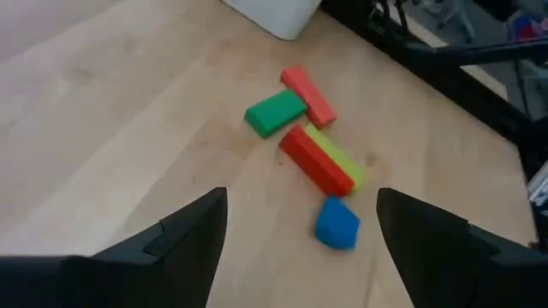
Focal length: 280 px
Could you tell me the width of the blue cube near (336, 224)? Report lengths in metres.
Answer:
0.039m.
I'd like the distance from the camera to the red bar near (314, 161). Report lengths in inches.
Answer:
9.8in.
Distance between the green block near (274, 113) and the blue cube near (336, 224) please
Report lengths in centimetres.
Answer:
11.6cm.
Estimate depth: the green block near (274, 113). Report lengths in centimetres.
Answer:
26.6cm.
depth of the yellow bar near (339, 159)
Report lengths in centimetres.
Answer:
26.5cm.
